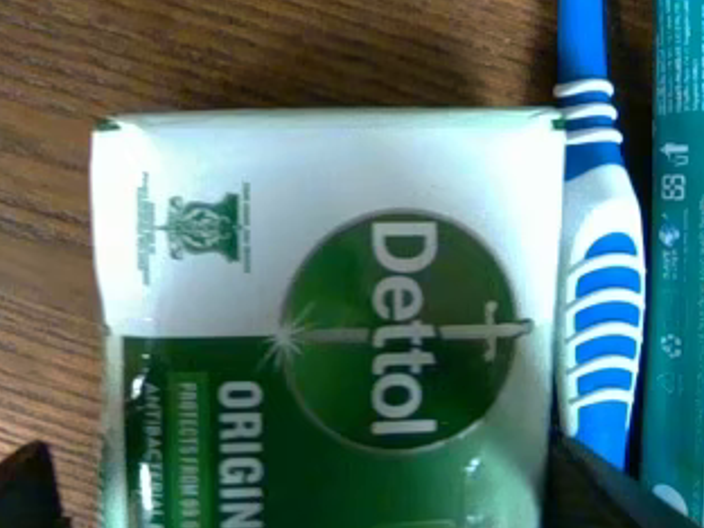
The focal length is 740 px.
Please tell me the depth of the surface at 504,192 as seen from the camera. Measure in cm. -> 8.5 cm
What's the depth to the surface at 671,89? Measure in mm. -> 100 mm
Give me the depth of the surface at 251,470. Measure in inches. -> 3.2 in
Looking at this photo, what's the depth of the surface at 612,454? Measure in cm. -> 10.6 cm
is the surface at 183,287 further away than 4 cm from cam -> yes
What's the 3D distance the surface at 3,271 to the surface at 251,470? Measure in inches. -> 2.1 in
